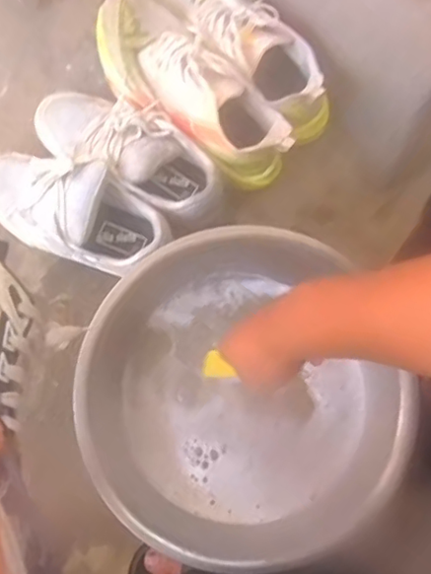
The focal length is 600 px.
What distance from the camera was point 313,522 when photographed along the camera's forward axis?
0.683m

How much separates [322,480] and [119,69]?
1.803 ft

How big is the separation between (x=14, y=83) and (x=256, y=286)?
17.07 inches

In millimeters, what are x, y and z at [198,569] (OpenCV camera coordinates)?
(-18, 291, 605)

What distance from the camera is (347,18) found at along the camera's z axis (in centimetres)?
71.3

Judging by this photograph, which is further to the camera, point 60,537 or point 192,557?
point 60,537

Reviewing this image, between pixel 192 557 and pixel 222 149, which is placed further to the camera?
pixel 222 149

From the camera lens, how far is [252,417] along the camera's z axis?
713 millimetres

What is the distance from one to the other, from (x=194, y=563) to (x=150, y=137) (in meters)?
0.475

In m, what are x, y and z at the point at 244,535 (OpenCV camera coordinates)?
(0.032, 0.281, 0.668)

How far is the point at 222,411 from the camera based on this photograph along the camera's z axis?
2.339 ft

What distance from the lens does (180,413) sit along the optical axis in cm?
70.6

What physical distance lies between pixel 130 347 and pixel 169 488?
168 millimetres

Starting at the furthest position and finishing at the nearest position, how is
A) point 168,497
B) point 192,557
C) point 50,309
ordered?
point 50,309
point 168,497
point 192,557

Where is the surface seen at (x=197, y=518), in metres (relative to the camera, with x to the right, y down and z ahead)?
(-0.020, 0.262, 0.667)

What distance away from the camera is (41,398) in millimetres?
726

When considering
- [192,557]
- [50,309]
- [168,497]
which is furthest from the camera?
[50,309]

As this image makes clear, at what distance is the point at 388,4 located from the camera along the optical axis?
0.673 metres

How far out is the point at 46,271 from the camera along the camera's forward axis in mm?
751

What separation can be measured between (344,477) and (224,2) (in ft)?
1.913

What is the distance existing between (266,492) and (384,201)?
16.23 inches

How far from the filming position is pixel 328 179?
81.3 centimetres

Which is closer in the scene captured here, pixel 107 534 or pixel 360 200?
pixel 107 534
